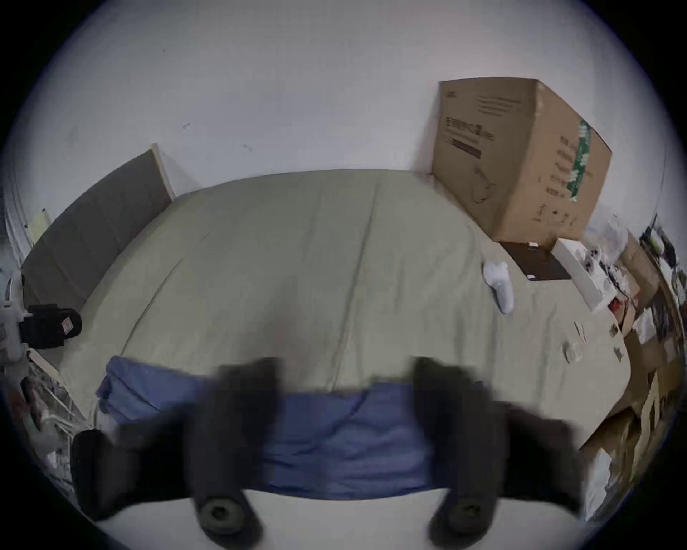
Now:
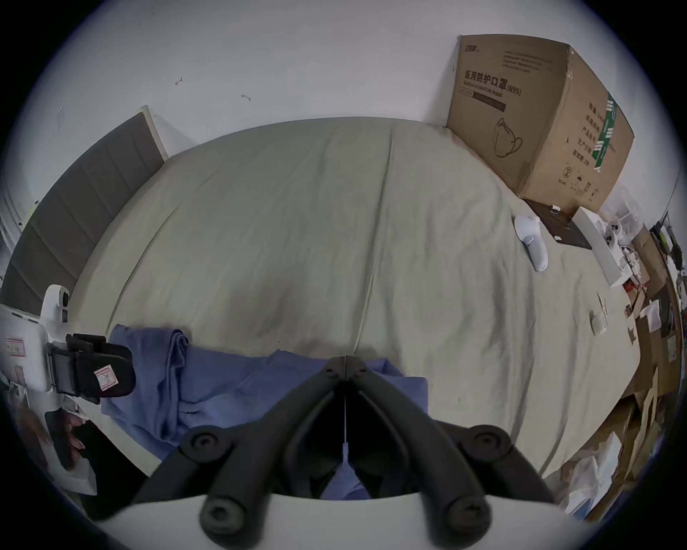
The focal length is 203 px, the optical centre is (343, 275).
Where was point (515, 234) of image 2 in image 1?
[483, 280]
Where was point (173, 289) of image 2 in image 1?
[184, 330]
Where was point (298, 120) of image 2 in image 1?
[294, 171]
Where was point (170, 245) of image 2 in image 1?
[179, 290]
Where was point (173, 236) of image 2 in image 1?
[182, 282]
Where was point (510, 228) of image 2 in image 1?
[478, 275]
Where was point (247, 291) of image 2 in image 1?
[248, 337]
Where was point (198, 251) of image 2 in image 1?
[205, 299]
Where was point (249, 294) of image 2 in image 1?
[249, 340]
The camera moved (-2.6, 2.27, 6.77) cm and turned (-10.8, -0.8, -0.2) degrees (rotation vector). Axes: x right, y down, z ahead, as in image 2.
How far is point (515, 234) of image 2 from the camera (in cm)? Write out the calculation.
Match in image 1: (483, 280)
Lens distortion: too large to triangulate
Estimated depth ≈ 30.7 cm
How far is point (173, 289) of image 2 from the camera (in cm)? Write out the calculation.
Match in image 1: (184, 330)
Lens distortion: too large to triangulate
Estimated depth ≈ 25.6 cm
